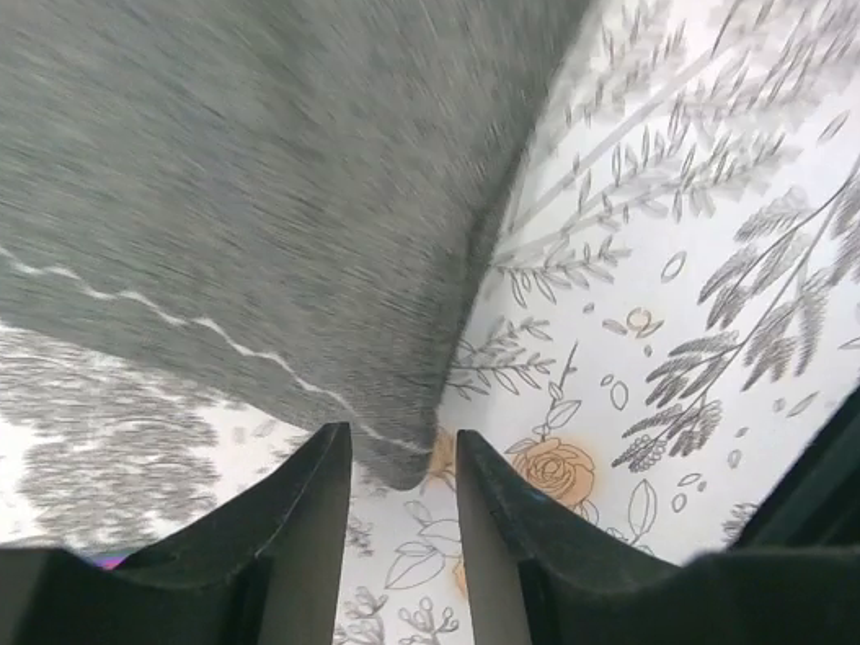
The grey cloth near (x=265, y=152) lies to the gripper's left.
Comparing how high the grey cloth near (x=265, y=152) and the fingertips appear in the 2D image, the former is higher.
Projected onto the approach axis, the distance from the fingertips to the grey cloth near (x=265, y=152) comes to 2.7 inches.
